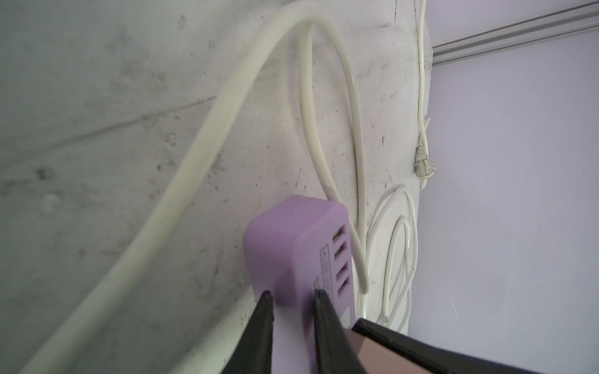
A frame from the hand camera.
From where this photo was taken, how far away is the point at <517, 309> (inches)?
16.7 in
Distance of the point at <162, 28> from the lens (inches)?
2.7 in
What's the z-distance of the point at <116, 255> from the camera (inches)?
2.5 in
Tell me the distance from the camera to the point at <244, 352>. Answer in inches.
2.4 in
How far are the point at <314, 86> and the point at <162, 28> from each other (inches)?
3.4 in
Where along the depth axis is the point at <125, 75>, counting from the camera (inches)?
2.4 in
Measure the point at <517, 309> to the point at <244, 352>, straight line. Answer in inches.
24.3 in
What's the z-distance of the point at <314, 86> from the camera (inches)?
5.3 in
